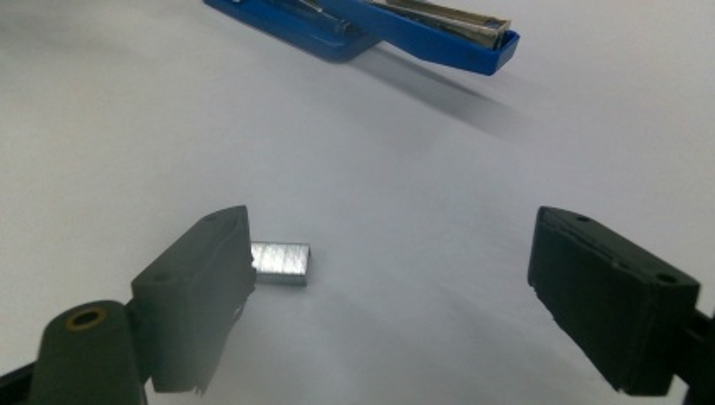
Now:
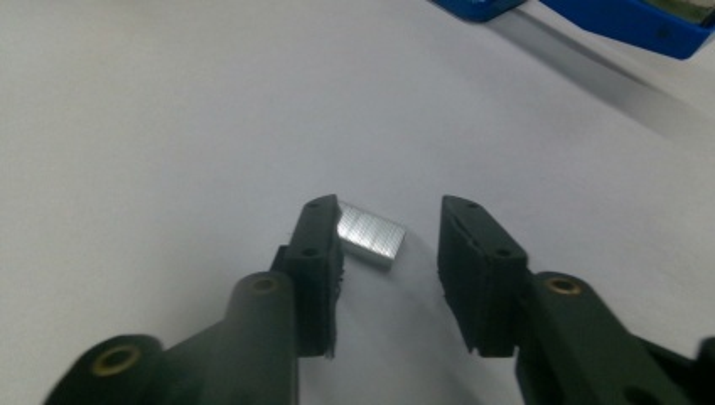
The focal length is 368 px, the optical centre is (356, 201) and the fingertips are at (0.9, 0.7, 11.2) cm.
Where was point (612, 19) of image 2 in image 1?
[436, 49]
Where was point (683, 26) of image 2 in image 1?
[481, 50]
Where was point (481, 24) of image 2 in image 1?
[345, 63]
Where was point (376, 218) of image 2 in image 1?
[281, 245]
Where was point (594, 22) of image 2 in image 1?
[426, 53]
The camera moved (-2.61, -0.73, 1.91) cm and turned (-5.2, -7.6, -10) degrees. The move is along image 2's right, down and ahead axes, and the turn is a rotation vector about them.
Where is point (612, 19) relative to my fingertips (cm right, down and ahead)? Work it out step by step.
Same point in image 1: (436, 49)
Lens distortion: small
Corrected for the turn = (436, 49) rotated by (5.2, 7.6, 10) degrees = (524, 23)
Shift in x = 524 − 612 = -88 px
Pixels from centre = 524 − 356 = 168 px
Depth = (focal length × move right − pixels from centre × move ahead) ÷ shift = (368 × (-2.61) − 168 × 1.91) ÷ (-88) = (-960.48 − 320.88) ÷ (-88) = -1281.36 ÷ (-88) = 14.6 cm
Right of the camera ≈ 10.3 cm
Down from the camera ≈ -7.4 cm
From the fingertips = (right, down, depth) − fingertips = (10.3, -7.4, 14.6) − (0.9, 0.7, 11.2) = (9.4, -8.1, 3.4) cm
Between the fingers? no
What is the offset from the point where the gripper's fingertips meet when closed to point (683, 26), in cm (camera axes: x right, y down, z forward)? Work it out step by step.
Same point in image 1: (481, 50)
Lens distortion: small
Corrected for the turn = (481, 50) rotated by (5.2, 7.6, 10) degrees = (576, 30)
Shift in x = 576 − 683 = -107 px
Pixels from centre = 576 − 356 = 220 px
Depth = (focal length × move right − pixels from centre × move ahead) ÷ shift = (368 × (-2.61) − 220 × 1.91) ÷ (-107) = (-960.48 − 420.2) ÷ (-107) = -1380.68 ÷ (-107) = 12.9 cm
Right of the camera = (x − centre x) × depth ÷ focal length = (683 − 356) × 12.9 ÷ 368 = 11.5 cm
Down from the camera = (y − centre y) × depth ÷ focal length = (26 − 201) × 12.9 ÷ 368 = -6.1 cm
From the fingertips = (right, down, depth) − fingertips = (11.5, -6.1, 12.9) − (0.9, 0.7, 11.2) = (10.6, -6.8, 1.7) cm
Between the fingers? no
